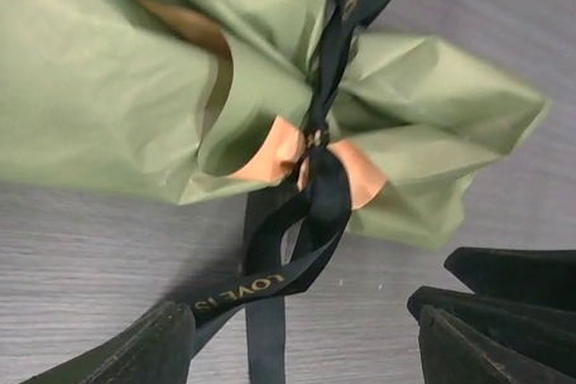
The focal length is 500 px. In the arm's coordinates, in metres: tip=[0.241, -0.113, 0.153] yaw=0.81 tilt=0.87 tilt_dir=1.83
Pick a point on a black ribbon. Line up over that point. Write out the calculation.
Black ribbon: at (321, 206)
Going straight down, the gripper lands at: (168, 250)
Offset right in the picture ≈ 0.059 m
Offset up in the picture ≈ 0.025 m
Picture right, in the arm's axes = (cos(yaw), sin(yaw)) = (cos(0.81), sin(0.81)) = (0.689, 0.724)
Picture up, in the arm's axes = (-sin(yaw), cos(yaw)) = (-0.724, 0.689)
Move = offset right × picture right + offset up × picture up = 0.059 × (0.689, 0.724) + 0.025 × (-0.724, 0.689) = (0.023, 0.060) m
Target = tip + move = (0.241, -0.113) + (0.023, 0.060) = (0.264, -0.053) m
Length of the move = √(0.023² + 0.060²) = 0.064 m
Lined up to begin with (within 0.02 m)? 0.064 ≥ 0.02, so no
